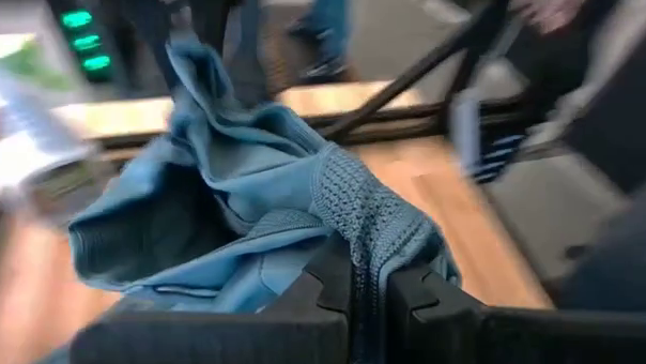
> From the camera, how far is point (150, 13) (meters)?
0.173
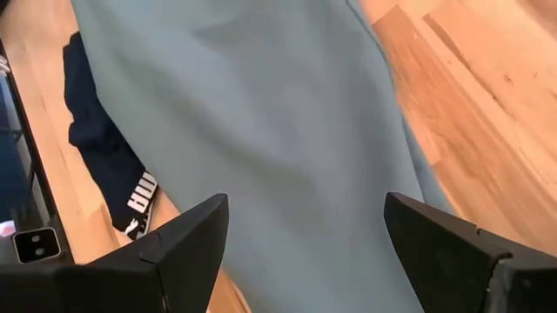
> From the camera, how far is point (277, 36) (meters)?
0.250
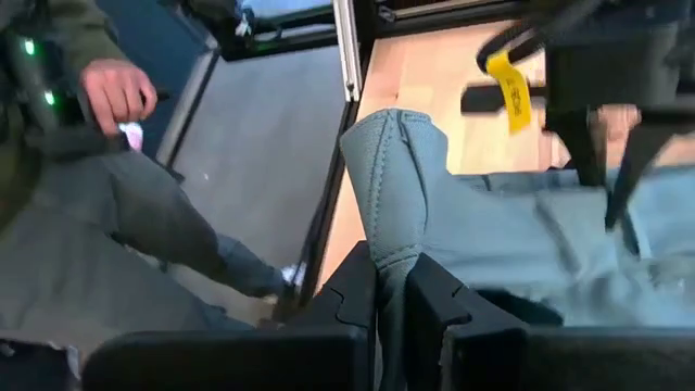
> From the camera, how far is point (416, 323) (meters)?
0.074
